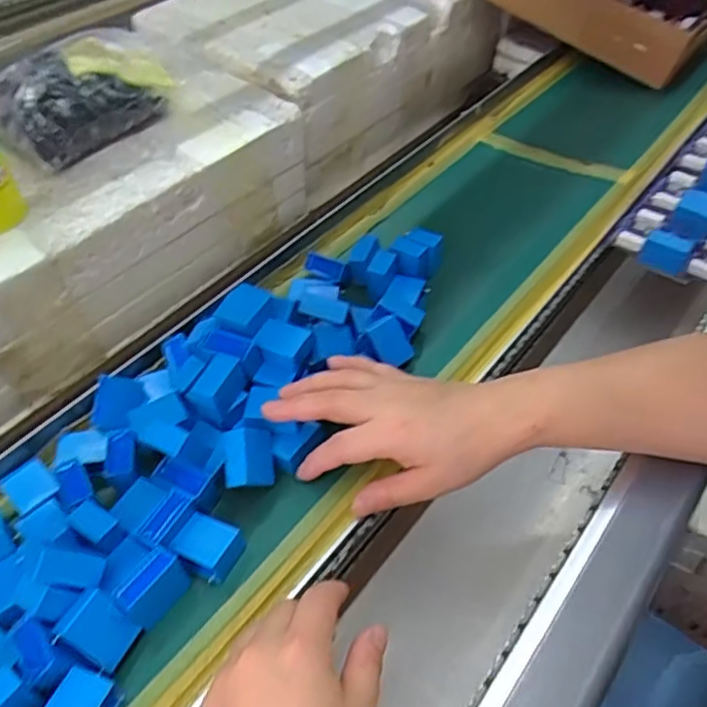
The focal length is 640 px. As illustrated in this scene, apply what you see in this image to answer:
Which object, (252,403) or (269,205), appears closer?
(252,403)

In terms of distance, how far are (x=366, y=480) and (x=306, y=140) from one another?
0.446 meters

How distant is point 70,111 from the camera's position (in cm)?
54.5

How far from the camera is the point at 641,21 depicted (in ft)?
2.640

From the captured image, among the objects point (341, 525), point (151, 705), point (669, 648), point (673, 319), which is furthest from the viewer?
point (673, 319)

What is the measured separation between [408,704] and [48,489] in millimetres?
278

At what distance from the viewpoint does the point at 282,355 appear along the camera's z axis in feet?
1.441

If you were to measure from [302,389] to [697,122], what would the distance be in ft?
2.025

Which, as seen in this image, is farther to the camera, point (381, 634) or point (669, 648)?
point (669, 648)

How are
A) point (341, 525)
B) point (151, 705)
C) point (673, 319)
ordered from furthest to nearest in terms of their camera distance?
1. point (673, 319)
2. point (341, 525)
3. point (151, 705)

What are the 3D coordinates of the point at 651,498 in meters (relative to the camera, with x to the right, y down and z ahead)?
(0.187, 0.091, 0.407)

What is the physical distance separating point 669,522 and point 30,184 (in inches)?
22.30

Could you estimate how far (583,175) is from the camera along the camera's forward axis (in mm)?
668

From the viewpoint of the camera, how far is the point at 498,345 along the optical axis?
51.1 cm

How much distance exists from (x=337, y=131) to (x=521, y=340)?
0.375 meters

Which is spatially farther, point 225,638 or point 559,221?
point 559,221

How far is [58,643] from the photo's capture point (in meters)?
0.323

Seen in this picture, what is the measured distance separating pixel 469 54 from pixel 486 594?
76.2 cm

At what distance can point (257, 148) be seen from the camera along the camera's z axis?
24.94 inches

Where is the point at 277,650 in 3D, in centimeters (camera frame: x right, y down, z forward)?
(-3.5, 13.6, 29.1)

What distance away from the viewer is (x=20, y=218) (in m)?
0.518

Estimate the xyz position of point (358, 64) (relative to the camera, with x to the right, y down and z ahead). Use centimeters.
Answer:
(0.5, -32.6, 71.6)

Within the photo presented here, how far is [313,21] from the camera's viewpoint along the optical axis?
764mm
